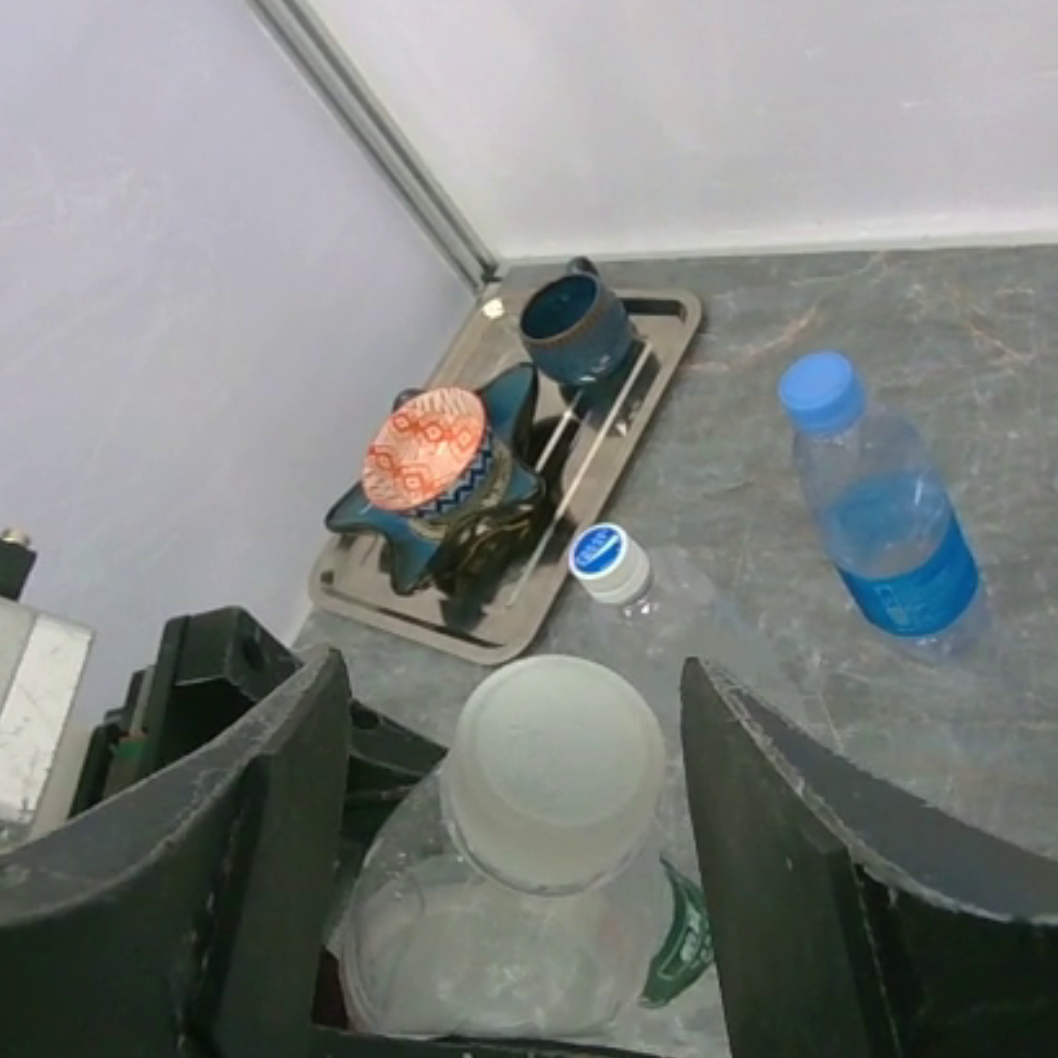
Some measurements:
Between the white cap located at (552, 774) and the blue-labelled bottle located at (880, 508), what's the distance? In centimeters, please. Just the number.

34.7

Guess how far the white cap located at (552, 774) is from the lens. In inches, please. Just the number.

6.1

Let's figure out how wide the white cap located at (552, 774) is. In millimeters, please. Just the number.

32

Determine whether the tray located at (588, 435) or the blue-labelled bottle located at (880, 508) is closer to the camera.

blue-labelled bottle

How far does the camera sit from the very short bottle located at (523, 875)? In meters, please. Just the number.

0.155

